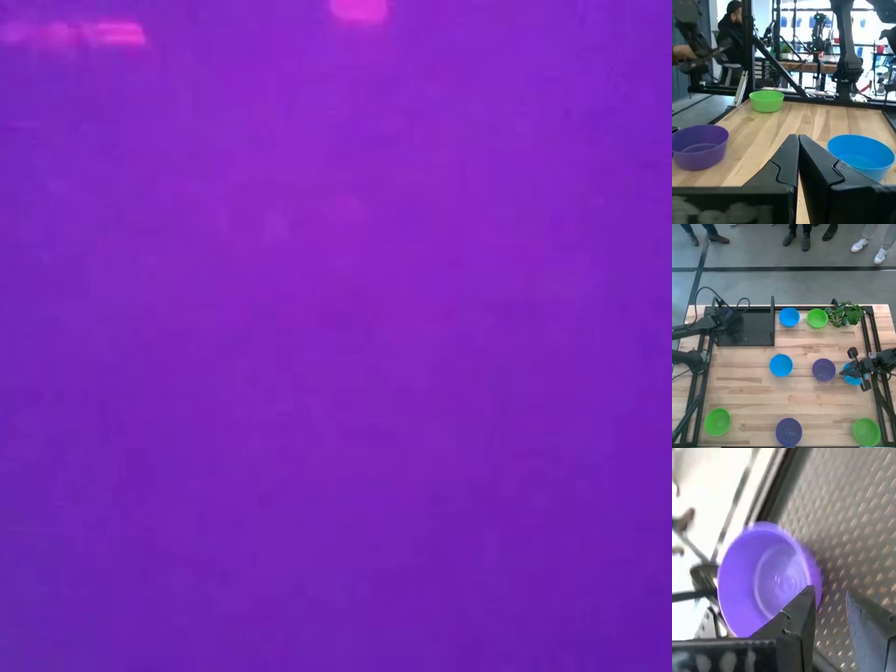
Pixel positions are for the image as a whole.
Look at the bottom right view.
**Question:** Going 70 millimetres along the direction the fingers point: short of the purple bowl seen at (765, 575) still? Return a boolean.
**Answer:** True

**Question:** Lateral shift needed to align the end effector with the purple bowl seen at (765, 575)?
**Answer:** 69 millimetres left

